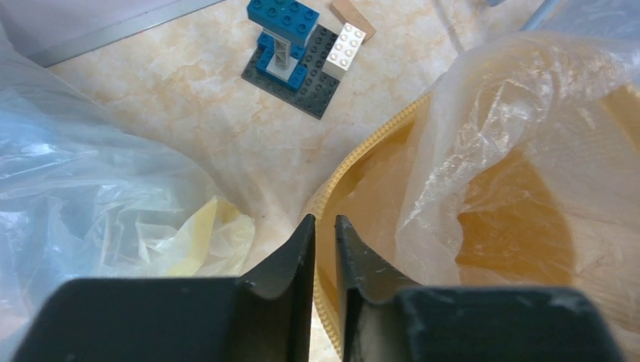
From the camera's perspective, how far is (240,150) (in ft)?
1.498

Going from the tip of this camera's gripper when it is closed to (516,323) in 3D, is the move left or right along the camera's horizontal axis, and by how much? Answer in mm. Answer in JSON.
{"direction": "right", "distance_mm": 18}

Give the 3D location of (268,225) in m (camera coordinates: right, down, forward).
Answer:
(-0.080, 0.061, 0.455)

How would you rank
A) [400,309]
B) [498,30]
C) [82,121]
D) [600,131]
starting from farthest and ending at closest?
[498,30] > [82,121] > [600,131] > [400,309]

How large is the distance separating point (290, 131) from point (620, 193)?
0.364 m

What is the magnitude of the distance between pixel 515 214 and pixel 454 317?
32.6 centimetres

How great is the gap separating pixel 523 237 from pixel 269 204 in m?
0.307

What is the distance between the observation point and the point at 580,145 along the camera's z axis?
25.0 cm

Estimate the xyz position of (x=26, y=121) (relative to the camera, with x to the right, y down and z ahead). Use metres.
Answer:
(-0.228, -0.045, 0.246)

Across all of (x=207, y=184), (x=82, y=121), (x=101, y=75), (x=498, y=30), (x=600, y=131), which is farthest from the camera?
(x=498, y=30)

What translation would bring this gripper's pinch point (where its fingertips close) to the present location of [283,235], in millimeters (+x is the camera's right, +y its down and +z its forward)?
(-59, 57, 308)

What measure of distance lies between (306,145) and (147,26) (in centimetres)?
27.6

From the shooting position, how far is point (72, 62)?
428 millimetres

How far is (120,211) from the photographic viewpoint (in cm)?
26.4

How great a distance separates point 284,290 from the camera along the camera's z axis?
6.8cm

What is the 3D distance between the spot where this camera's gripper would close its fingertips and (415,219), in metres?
0.045

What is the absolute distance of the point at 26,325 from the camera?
0.253 meters

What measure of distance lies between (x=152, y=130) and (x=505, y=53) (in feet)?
1.393

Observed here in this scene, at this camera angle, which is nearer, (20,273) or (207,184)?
(20,273)

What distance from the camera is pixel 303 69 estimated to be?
44.8 cm

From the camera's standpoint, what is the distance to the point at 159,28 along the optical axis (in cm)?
45.1

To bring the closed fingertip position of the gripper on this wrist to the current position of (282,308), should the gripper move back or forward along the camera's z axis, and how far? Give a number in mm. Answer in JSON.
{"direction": "back", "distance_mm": 100}

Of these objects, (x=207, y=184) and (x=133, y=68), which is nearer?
(x=207, y=184)

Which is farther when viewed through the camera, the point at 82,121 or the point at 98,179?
the point at 82,121

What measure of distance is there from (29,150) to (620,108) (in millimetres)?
420

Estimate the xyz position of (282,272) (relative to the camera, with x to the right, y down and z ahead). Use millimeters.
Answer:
(-11, 23, 83)

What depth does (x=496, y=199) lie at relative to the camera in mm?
312
